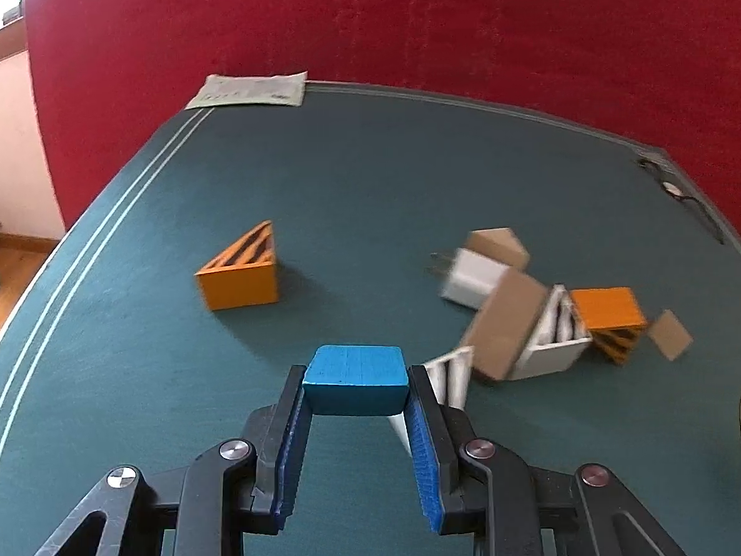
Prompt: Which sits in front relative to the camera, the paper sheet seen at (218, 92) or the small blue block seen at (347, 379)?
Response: The small blue block is closest.

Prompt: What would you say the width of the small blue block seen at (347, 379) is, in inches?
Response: Around 1.1 in across.

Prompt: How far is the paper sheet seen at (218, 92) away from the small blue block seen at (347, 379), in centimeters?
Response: That's roughly 46.5 cm.

